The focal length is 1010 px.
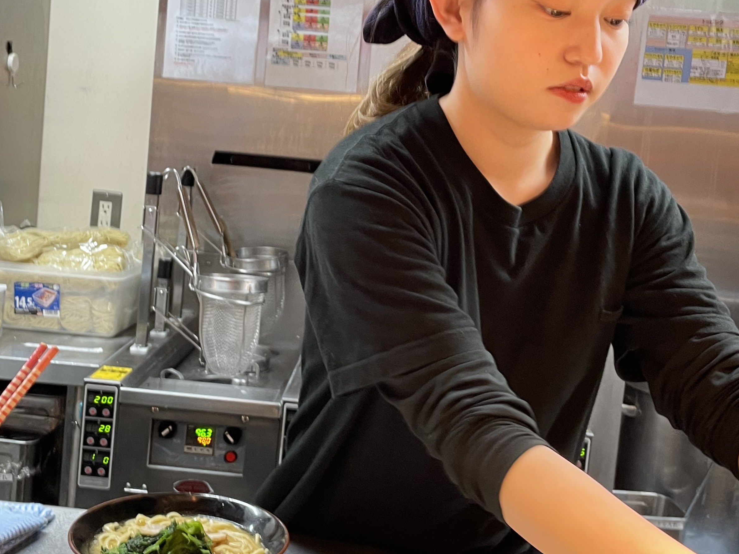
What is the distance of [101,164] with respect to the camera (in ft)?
9.76

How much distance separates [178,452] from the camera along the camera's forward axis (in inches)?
92.7

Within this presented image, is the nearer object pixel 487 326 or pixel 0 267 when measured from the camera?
pixel 487 326

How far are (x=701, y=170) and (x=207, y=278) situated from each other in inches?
56.3

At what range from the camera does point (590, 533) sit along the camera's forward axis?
1000 mm

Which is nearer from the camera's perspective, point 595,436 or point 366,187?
point 366,187

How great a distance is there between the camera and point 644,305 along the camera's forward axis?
4.70 ft

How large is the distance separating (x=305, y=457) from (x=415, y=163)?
477 mm

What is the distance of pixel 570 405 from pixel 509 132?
416 millimetres

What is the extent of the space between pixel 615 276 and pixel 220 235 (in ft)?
5.34

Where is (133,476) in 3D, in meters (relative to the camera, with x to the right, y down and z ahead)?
(-0.55, 0.46, 2.35)

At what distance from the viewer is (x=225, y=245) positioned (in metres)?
2.80

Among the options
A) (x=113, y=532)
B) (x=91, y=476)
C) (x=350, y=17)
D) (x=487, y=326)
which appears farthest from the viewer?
(x=350, y=17)

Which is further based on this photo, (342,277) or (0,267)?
(0,267)

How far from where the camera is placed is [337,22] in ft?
9.26

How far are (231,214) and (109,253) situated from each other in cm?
38

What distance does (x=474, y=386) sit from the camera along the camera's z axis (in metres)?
1.11

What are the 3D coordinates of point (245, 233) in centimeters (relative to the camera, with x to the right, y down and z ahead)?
(-36, -13, 289)

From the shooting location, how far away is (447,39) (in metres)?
1.44

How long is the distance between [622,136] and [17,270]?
1692 mm

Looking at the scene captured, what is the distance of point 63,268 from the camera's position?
8.54 feet

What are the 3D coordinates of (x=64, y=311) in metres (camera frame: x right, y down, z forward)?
(-0.80, 0.09, 2.61)

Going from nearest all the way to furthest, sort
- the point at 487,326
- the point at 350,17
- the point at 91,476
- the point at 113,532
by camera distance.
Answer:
the point at 113,532 → the point at 487,326 → the point at 91,476 → the point at 350,17
